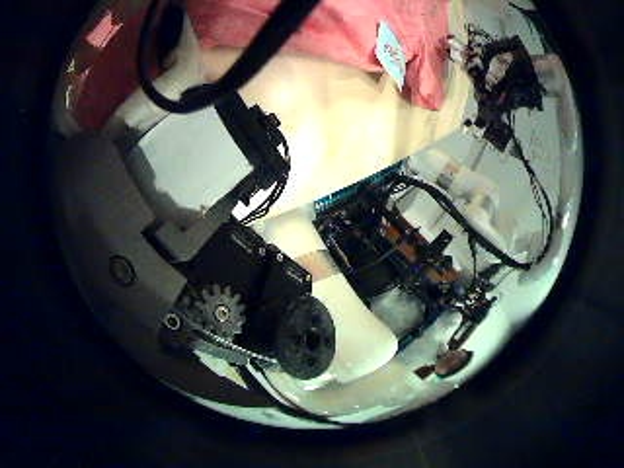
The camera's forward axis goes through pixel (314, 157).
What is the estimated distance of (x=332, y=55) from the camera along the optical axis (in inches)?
5.38

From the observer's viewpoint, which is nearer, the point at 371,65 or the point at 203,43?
the point at 203,43

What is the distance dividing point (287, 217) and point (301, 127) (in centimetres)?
15.7

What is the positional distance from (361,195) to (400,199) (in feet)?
3.157

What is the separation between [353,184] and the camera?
36.1cm

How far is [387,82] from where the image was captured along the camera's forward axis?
0.626 feet

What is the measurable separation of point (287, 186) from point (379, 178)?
312mm

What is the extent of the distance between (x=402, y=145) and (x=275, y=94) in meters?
0.287

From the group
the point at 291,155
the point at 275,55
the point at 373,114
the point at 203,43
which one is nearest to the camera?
the point at 203,43

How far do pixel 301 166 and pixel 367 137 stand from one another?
0.117m

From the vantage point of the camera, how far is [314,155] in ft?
0.653

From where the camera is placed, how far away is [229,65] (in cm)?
10.3

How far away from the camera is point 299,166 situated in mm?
197

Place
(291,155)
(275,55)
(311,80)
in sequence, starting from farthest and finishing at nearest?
1. (291,155)
2. (311,80)
3. (275,55)

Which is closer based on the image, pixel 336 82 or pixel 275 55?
pixel 275 55

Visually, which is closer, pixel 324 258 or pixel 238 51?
pixel 238 51

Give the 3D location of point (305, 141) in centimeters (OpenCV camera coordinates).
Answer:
(-1.1, -2.1, 18.1)

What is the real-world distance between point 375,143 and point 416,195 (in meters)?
1.520

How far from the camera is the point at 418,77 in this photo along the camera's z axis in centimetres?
18.9

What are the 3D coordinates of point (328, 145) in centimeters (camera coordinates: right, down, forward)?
(1.9, -1.7, 20.1)

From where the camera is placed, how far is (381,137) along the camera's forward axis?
24.7 centimetres

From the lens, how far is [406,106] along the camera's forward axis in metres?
0.237

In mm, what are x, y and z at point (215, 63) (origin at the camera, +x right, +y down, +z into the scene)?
(-84, -81, 96)
